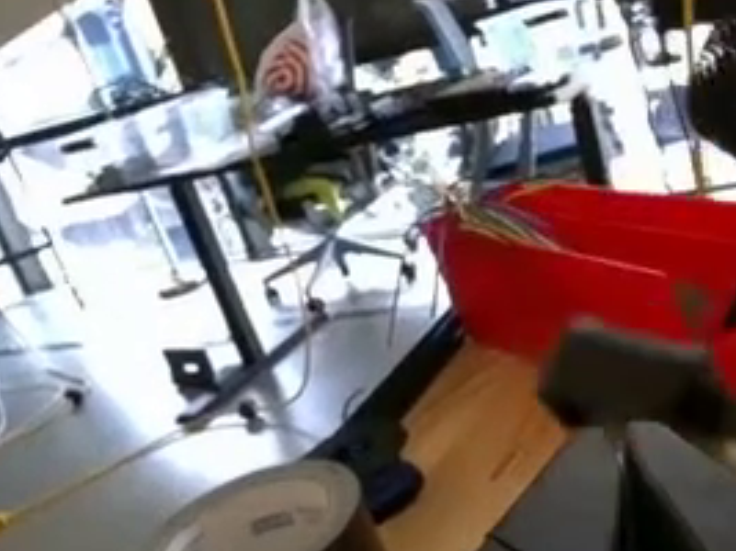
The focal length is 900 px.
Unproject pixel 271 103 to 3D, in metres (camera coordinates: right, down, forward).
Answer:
(-0.312, -0.584, 3.182)

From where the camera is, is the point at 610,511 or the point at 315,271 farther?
the point at 315,271

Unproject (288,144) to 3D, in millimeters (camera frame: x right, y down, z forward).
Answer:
(-212, -366, 2619)

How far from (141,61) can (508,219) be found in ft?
13.23

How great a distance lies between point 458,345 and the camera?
2.350 ft

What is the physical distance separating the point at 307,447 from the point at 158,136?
3.414ft

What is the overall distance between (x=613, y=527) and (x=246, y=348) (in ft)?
11.13

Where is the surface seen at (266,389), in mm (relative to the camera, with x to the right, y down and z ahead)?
(-340, 401, 3185)

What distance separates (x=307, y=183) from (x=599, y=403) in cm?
350.9

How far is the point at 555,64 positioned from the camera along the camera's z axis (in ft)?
7.64

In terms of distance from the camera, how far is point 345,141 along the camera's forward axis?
2.50m

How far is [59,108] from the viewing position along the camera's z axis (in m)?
4.63

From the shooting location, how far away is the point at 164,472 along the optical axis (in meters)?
2.78

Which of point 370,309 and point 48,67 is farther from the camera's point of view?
point 48,67

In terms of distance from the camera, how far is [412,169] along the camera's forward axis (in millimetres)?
3539

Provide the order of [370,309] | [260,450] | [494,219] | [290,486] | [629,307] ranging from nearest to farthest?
1. [290,486]
2. [629,307]
3. [494,219]
4. [260,450]
5. [370,309]

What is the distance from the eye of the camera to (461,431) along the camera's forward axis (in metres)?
0.59

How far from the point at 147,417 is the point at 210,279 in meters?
0.53

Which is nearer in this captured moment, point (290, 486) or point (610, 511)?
point (610, 511)

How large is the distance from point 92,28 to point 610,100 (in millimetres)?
2785

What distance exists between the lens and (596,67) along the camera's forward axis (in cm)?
244.9

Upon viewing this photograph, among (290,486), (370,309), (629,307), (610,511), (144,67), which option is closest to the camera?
(610,511)

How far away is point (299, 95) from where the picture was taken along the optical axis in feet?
11.24
